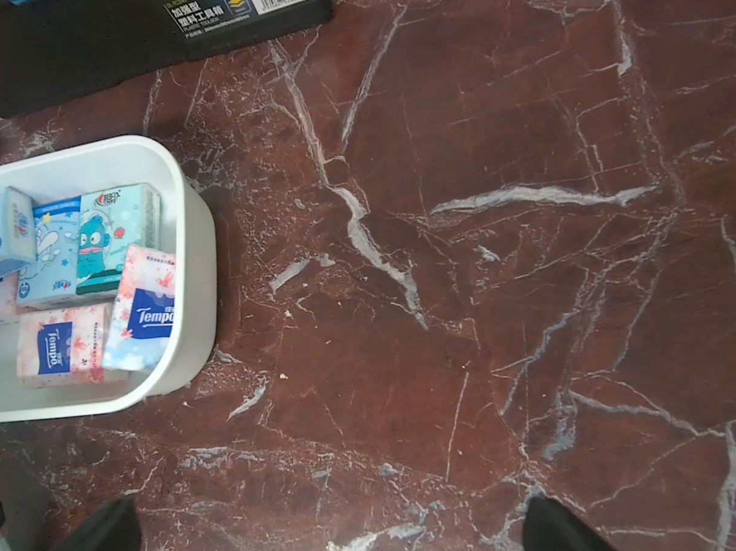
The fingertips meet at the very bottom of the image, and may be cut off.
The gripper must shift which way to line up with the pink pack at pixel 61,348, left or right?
left
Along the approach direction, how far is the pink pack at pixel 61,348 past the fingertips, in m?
0.174
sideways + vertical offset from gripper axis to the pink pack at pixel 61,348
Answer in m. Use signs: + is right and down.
[-0.189, 0.076]
